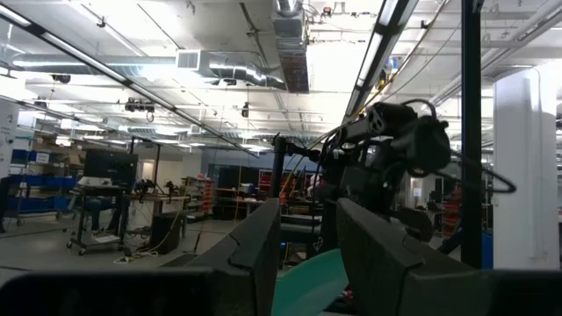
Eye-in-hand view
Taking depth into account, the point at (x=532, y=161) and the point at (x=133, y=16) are 4.23 meters apart.
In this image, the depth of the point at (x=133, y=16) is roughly 2.82 meters.
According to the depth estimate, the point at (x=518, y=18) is 2.34 meters from the camera.
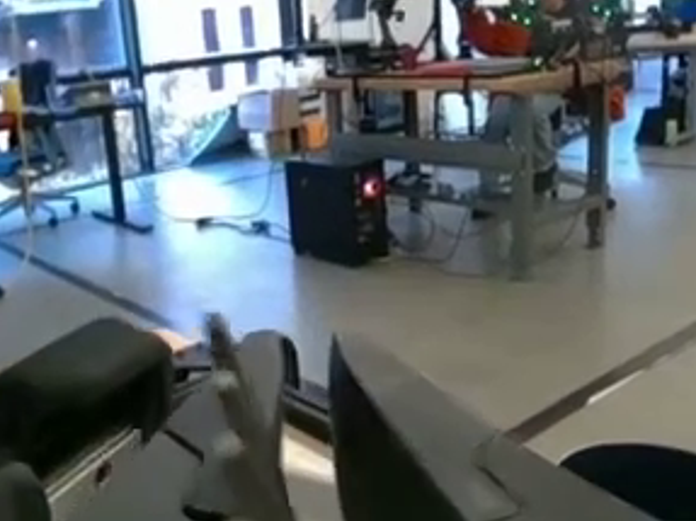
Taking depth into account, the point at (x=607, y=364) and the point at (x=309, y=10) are 3.08 meters apart.
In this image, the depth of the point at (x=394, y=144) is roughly 3.77 meters.
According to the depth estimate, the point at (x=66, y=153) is 4.55 meters from the camera.
